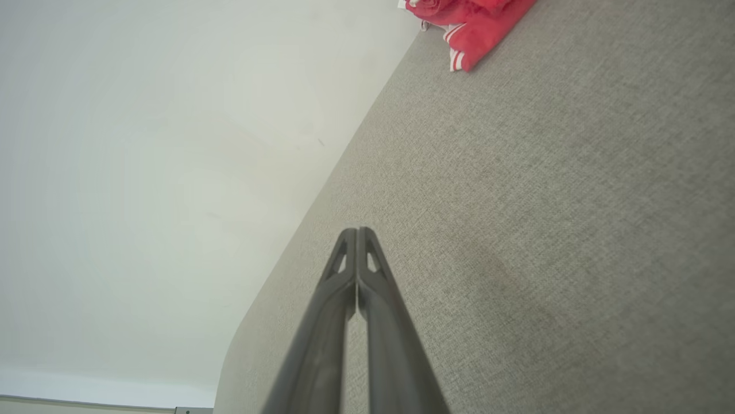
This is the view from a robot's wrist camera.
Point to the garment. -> (477, 23)
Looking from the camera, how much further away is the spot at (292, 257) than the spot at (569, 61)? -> about 29.7 cm
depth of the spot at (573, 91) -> about 15.1 cm
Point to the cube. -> no cube in this image
